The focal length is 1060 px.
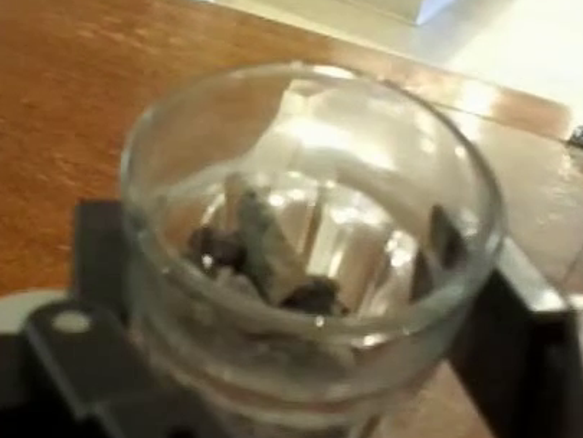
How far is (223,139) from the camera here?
0.172 metres

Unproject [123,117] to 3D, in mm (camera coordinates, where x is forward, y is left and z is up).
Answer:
(483, 78, 47)

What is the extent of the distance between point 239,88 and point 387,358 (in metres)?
0.051

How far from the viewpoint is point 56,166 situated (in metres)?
0.429

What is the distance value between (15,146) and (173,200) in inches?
11.26

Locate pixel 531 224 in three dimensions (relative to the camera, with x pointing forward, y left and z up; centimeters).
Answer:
(47.9, -9.9, -0.1)

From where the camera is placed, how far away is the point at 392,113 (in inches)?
6.69

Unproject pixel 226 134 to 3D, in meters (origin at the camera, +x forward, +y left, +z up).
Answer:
(0.172, 0.011, 0.014)

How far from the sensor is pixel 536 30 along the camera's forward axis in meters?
3.367

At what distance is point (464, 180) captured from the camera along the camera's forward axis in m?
0.162

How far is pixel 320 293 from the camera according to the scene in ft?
0.548

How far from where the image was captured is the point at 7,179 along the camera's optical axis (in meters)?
0.411

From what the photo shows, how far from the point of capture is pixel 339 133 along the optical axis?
173 mm

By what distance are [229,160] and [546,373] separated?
0.061m

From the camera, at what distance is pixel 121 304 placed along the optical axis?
0.132 meters
